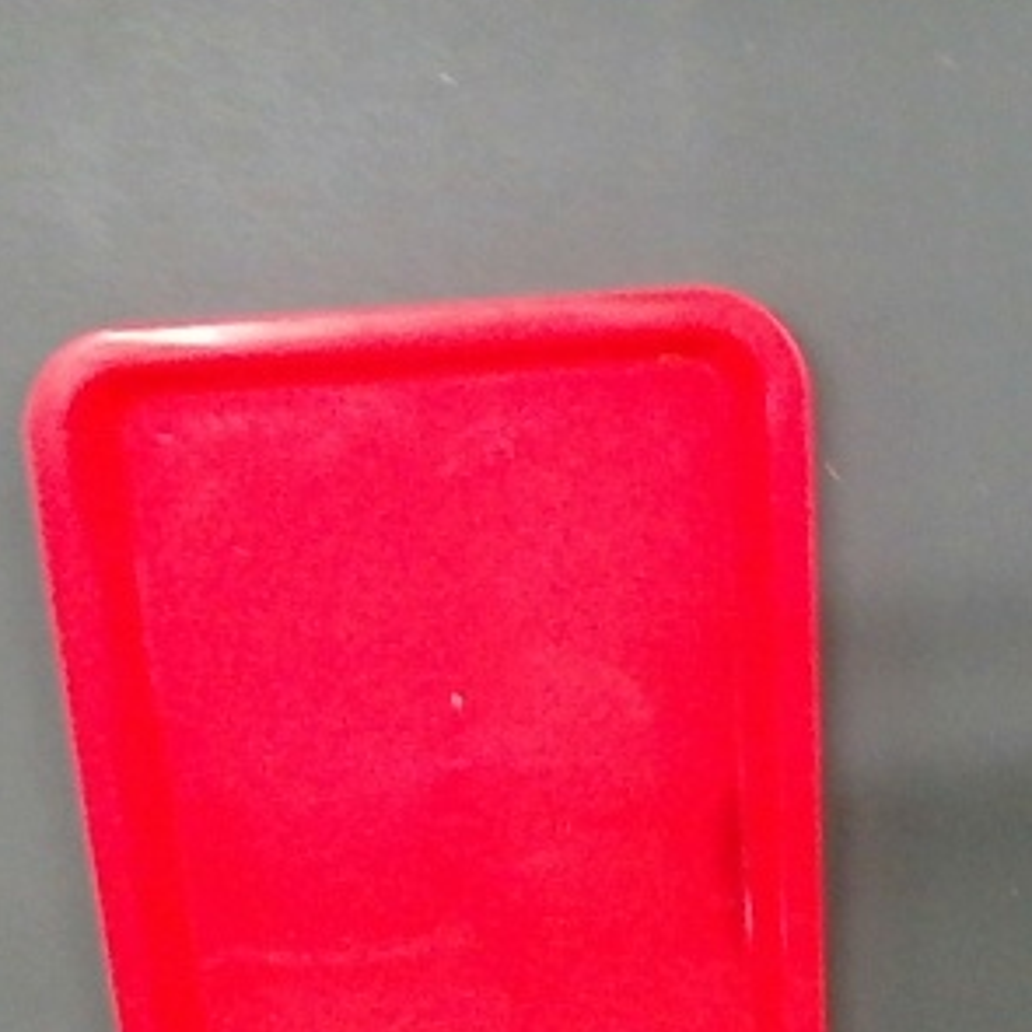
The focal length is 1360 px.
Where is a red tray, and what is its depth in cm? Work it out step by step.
Location: (439, 725)
Opposite edges: (77, 775), (818, 729)
Apparent size = √((818 − 77)² + (775 − 729)²) = 742 px
Actual size ≈ 26.5 cm
Depth = focal length × actual size / apparent size = 1360 × 26.5 / 742 = 48.6 cm
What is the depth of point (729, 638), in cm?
49.3
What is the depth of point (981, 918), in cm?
51.6
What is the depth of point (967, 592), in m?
0.488
